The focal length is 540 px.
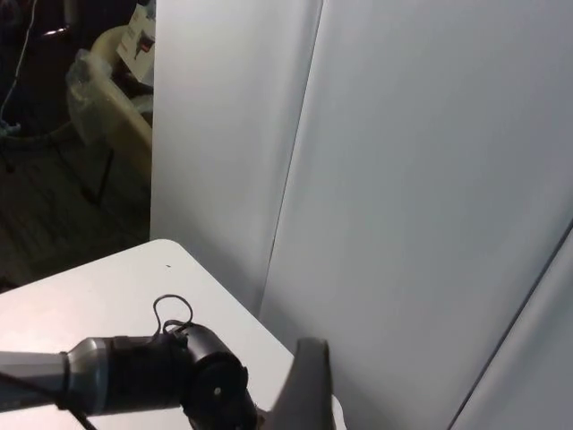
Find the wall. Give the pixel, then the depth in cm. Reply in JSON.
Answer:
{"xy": [430, 179], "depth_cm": 65.1}

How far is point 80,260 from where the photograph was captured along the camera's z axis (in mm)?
2115

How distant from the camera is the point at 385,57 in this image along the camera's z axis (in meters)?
0.647

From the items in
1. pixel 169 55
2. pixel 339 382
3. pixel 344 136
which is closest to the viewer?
pixel 344 136

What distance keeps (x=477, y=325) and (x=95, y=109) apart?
1689 mm

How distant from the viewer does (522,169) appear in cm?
56.1

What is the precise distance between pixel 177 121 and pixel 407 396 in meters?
0.648

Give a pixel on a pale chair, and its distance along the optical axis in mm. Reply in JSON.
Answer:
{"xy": [107, 117], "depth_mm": 1969}

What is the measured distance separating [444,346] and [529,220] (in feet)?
0.729

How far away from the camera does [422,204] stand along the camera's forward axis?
672 millimetres

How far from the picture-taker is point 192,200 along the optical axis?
1118mm

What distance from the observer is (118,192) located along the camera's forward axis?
251.4 cm

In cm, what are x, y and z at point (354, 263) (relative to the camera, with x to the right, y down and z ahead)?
(10.2, 4.9, 80.2)

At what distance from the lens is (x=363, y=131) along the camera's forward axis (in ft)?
2.322

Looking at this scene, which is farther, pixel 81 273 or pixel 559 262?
pixel 81 273

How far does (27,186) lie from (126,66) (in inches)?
30.85

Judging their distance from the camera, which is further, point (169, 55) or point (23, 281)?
point (23, 281)

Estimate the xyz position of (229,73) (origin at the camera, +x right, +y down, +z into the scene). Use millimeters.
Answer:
(-90, -253, 884)

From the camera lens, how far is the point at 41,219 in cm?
226.6
